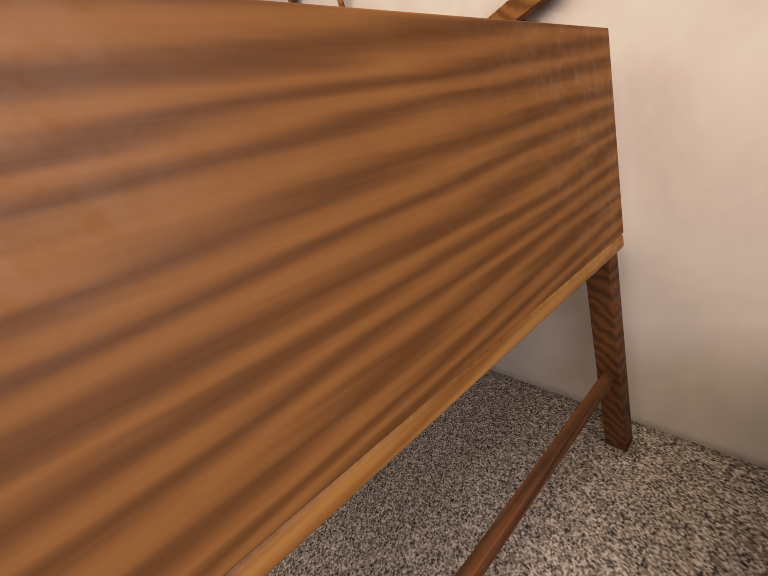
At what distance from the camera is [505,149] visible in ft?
1.72

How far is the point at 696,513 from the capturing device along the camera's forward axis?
867 millimetres

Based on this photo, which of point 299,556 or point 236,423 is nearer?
point 236,423

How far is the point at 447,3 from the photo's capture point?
108.5 cm

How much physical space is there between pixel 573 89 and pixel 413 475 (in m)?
1.48

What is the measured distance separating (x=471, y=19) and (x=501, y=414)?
1.53m

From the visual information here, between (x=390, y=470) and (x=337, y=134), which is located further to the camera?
(x=390, y=470)

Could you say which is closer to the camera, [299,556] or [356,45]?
[356,45]

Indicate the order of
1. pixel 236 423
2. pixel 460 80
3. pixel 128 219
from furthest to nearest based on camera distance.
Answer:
pixel 460 80
pixel 236 423
pixel 128 219

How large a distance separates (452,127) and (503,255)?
0.25 metres

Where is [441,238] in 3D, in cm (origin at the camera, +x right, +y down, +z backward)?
(9.2, -7.9, -45.1)

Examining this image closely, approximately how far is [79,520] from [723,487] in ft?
5.14

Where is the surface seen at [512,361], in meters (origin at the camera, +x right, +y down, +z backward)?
(0.729, 0.417, -1.597)

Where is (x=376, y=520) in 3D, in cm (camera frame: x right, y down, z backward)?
(-3.1, 94.6, -114.5)

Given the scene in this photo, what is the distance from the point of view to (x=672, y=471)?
0.98 meters

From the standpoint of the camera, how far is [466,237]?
48.3cm

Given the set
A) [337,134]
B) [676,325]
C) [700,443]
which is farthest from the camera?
[700,443]

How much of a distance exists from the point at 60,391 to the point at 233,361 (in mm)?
125

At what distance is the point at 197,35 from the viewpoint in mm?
263

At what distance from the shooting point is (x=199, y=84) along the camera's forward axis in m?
0.27

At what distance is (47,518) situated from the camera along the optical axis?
23.1cm

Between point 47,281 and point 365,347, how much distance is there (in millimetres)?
304

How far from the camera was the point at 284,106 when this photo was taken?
1.012 ft
